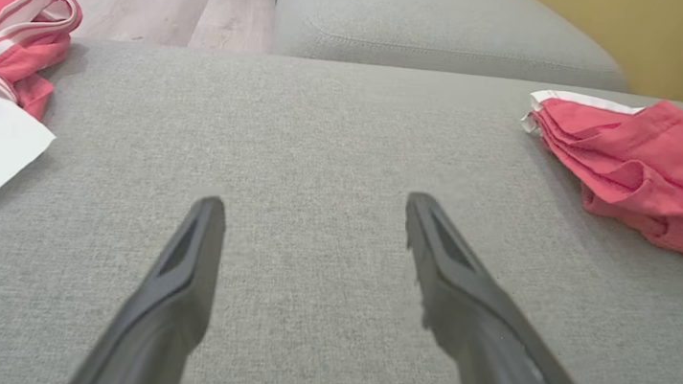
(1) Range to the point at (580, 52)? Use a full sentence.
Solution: The camera is separated from the point at (580, 52) by 785 mm.
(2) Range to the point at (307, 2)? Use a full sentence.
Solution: The camera is separated from the point at (307, 2) by 795 mm.
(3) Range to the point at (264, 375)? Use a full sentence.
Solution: The camera is separated from the point at (264, 375) by 200 mm.
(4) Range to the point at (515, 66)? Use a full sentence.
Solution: The camera is separated from the point at (515, 66) by 738 mm.
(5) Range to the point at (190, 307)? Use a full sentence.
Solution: The camera is separated from the point at (190, 307) by 82 mm.
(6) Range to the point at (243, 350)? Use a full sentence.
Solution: The camera is separated from the point at (243, 350) by 206 mm.
